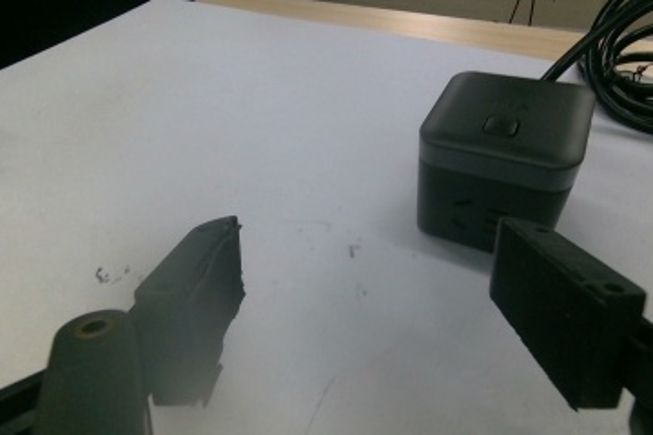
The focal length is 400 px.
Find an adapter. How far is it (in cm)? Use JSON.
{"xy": [506, 125], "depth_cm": 15.2}
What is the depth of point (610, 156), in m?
0.22
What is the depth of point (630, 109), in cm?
22.9
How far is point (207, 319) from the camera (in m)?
0.08
